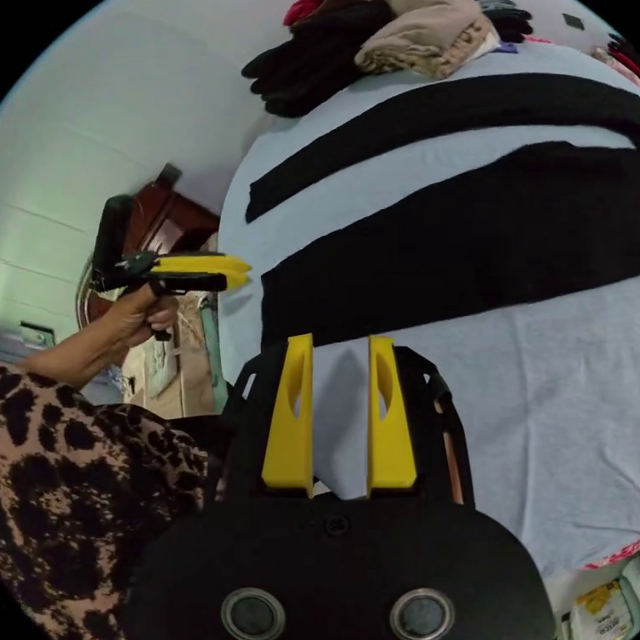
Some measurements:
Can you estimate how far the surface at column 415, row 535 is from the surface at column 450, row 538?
About 0.9 cm.
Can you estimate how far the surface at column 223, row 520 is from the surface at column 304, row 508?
About 2.1 cm.
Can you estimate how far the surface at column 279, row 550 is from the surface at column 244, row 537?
About 0.9 cm.
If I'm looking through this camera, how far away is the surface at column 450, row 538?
Maybe 3.2 cm.
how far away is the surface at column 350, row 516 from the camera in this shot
It's roughly 4.1 cm from the lens.
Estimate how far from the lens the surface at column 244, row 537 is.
Around 3.7 cm.
